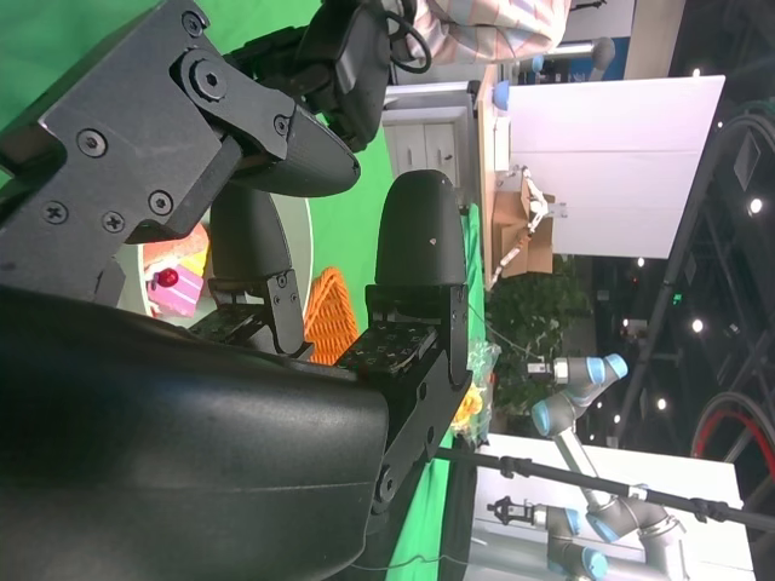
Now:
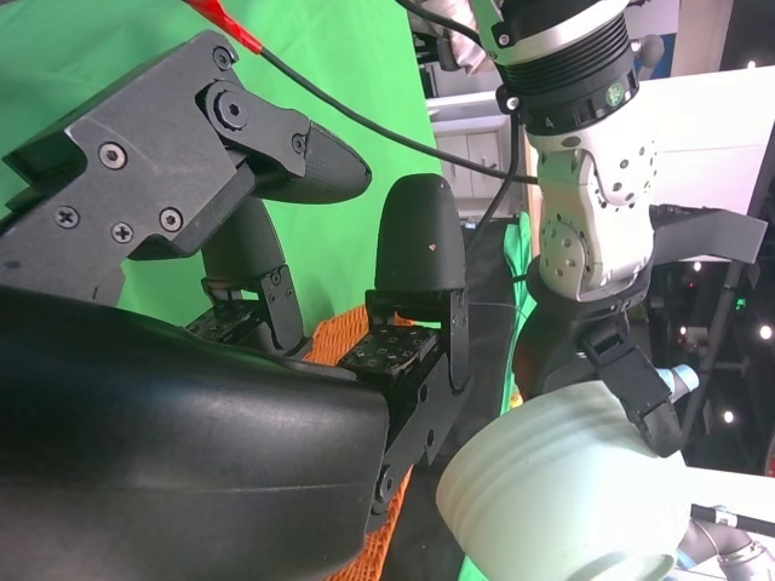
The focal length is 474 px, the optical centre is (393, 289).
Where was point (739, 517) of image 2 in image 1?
[649, 491]
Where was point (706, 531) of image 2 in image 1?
[629, 507]
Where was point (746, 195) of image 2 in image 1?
[682, 198]
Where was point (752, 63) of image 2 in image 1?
[697, 71]
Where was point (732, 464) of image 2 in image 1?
[662, 447]
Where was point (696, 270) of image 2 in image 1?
[640, 266]
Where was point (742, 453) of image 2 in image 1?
[672, 437]
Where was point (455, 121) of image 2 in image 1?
[414, 110]
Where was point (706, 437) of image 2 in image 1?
[642, 423]
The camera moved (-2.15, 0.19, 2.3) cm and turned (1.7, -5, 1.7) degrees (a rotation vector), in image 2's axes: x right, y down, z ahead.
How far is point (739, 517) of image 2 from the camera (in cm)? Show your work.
In image 1: (649, 491)
Lens distortion: small
With the camera's turn undone = (649, 491) rotated by (-1.7, 5, -1.7) degrees = (716, 511)
Parallax in x = 716 - 739 = -23 px
Pixels from centre = 716 - 393 = 323 px
Depth = (focal length * move right - pixels from centre * move ahead) / parallax = (474 * (-2.15) - 323 * 2.3) / (-23) = (-1019.1 - 742.9) / (-23) = -1762 / (-23) = 76.6 cm
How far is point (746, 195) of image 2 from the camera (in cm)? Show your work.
In image 1: (682, 198)
Lens distortion: small
With the camera's turn undone = (682, 198) rotated by (-1.7, 5, -1.7) degrees = (737, 198)
Parallax in x = 737 - 746 = -9 px, too small to triangulate
Estimated depth: about 222.1 cm
